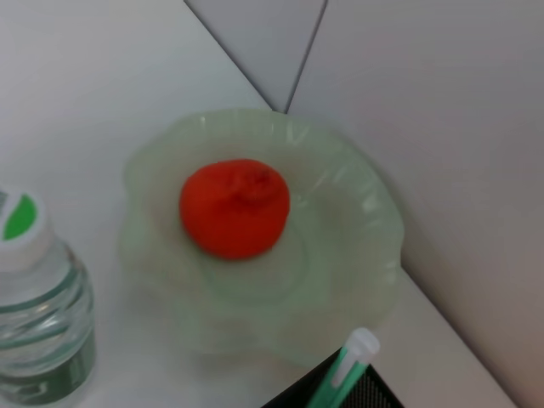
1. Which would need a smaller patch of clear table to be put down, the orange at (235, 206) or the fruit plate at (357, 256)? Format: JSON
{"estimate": "the orange"}
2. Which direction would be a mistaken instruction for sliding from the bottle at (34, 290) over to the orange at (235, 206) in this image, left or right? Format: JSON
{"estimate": "left"}
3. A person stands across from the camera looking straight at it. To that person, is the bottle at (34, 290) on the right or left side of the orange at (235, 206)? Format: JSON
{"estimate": "right"}
